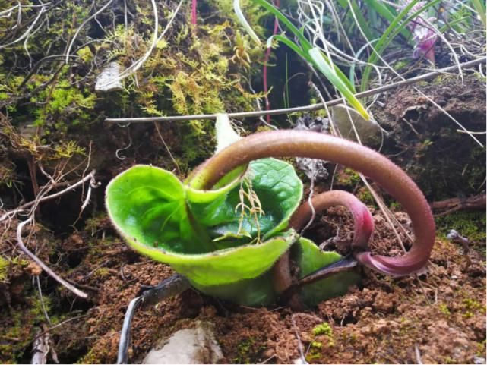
- the white stone at <359, 124> distance from lens: 20 centimetres
- the surface at <194, 219> distance from lens: 15 centimetres
- the surface at <450, 313> distance from lens: 14 centimetres
- the broad green leaf at <182, 233> distance from lens: 15 centimetres
